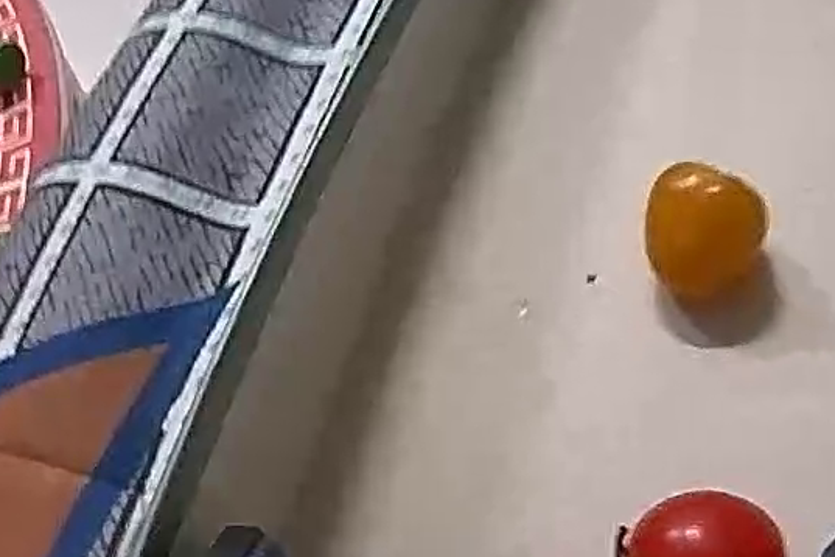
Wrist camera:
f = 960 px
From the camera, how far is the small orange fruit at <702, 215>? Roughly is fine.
The depth is 145 mm.
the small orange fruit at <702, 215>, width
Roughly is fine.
My estimate is 19 mm.
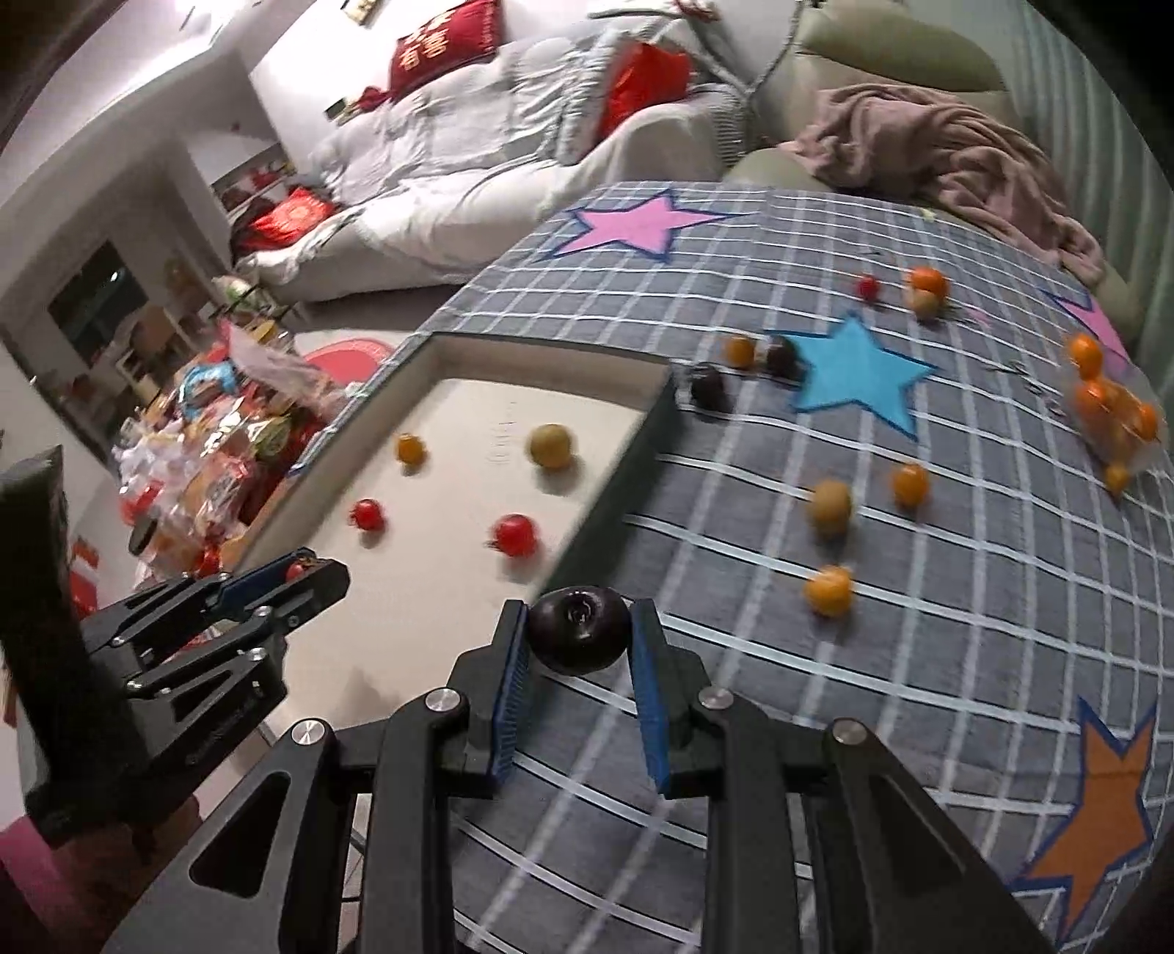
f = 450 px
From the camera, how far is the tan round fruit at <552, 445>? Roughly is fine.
The depth is 242 mm.
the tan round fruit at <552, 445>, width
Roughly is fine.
My estimate is 25 mm.
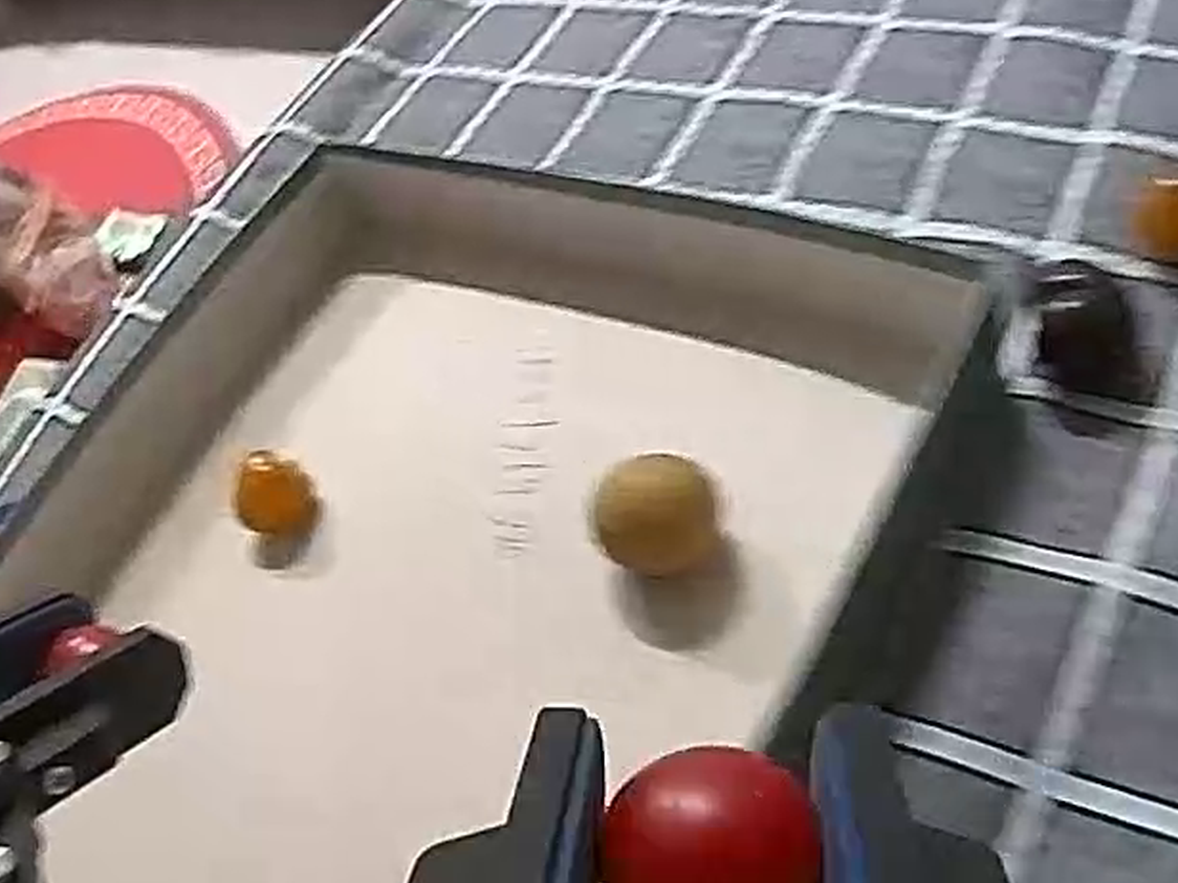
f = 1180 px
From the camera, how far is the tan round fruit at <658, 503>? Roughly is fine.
The depth is 232 mm.
